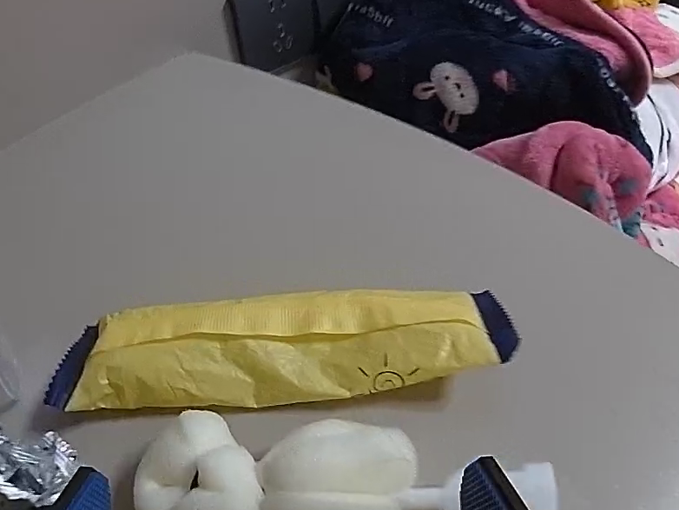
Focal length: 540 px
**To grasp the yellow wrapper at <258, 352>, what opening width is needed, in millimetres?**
Best guess: 35 mm.

